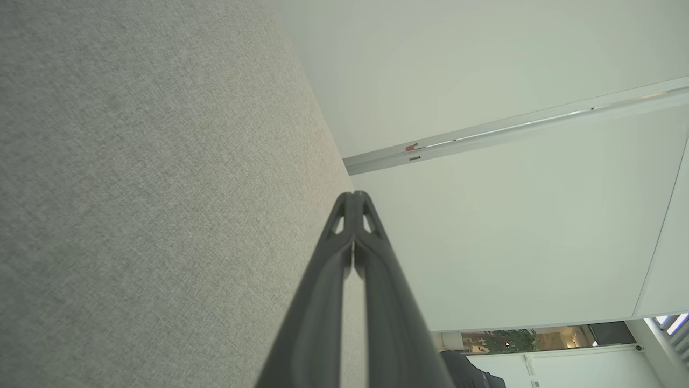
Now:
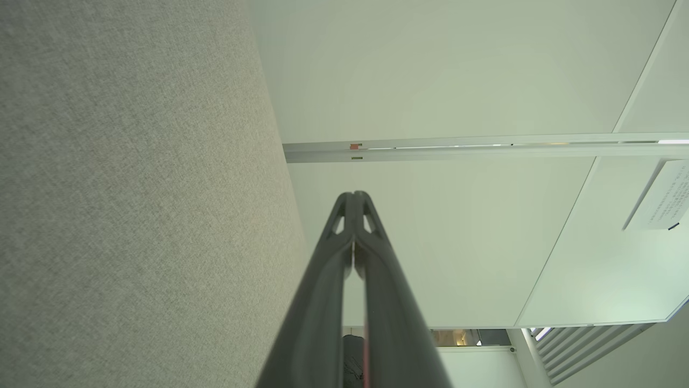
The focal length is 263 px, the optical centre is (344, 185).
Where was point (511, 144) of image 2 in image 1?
[588, 110]
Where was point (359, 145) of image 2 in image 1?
[415, 145]
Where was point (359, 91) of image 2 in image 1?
[406, 93]
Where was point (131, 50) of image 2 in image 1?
[218, 106]
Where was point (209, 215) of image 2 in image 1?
[292, 228]
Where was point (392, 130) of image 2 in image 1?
[447, 123]
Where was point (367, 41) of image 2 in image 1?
[405, 43]
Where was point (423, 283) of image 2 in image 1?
[513, 279]
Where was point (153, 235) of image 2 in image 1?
[254, 248]
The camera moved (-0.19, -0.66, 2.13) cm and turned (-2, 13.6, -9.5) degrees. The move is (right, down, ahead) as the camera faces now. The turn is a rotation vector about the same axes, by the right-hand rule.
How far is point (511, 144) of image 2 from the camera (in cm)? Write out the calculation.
In image 1: (588, 110)
Lens distortion: too large to triangulate
Depth: about 74.2 cm
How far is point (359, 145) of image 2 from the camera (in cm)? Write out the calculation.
In image 1: (415, 145)
Lens distortion: small
Corrected for the turn = (415, 145) rotated by (2, -13.6, 9.5) degrees = (358, 144)
Shift in x = 358 - 359 = -1 px, too small to triangulate
Depth: about 78.7 cm
